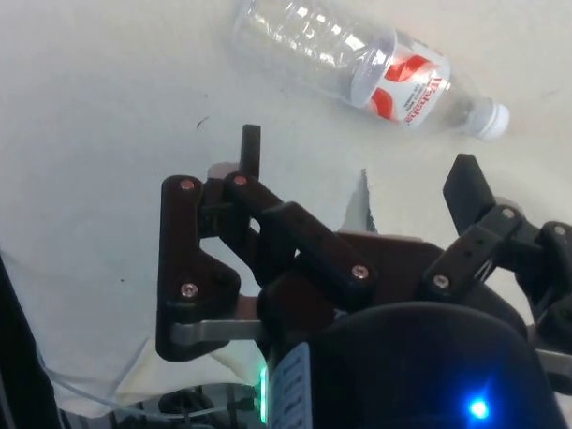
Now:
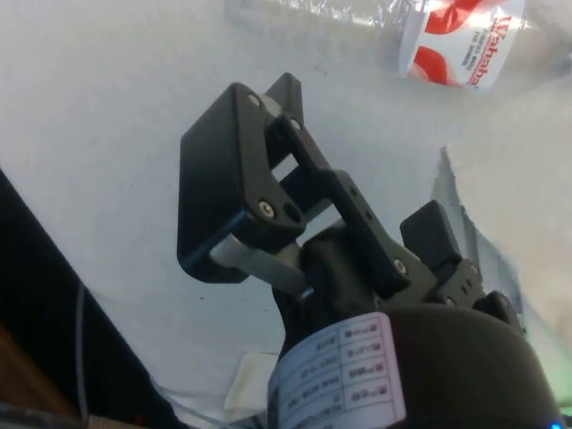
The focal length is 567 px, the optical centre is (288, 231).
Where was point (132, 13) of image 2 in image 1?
[136, 13]
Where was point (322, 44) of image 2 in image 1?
[291, 72]
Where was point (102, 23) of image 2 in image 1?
[105, 16]
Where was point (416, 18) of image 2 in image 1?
[378, 67]
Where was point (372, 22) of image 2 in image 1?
[334, 62]
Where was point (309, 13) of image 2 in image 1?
[288, 47]
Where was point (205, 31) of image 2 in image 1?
[197, 42]
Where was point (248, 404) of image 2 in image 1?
[141, 388]
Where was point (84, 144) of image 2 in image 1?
[51, 118]
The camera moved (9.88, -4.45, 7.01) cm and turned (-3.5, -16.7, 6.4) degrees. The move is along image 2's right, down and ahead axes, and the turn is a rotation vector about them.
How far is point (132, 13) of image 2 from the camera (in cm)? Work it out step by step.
In image 1: (136, 13)
Lens distortion: small
With the camera's turn undone = (136, 13) rotated by (3.5, 16.7, -6.4) degrees = (278, -9)
Disparity in x = 278 − 132 = 146 px
Pixels from centre = 278 − 288 = -10 px
Depth = (focal length × move right − pixels from centre × move ahead) ÷ disparity = (567 × 9.88 − (-10) × 7.01) ÷ 146 = (5601.96 − (-70.1)) ÷ 146 = 5672.06 ÷ 146 = 38.8 cm
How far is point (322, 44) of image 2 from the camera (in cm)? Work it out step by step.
In image 1: (291, 72)
Lens distortion: small
With the camera's turn undone = (291, 72) rotated by (3.5, 16.7, -6.4) degrees = (441, 17)
Disparity in x = 441 − 322 = 119 px
Pixels from centre = 441 − 288 = 153 px
Depth = (focal length × move right − pixels from centre × move ahead) ÷ disparity = (567 × 9.88 − 153 × 7.01) ÷ 119 = (5601.96 − 1072.53) ÷ 119 = 4529.43 ÷ 119 = 38.1 cm
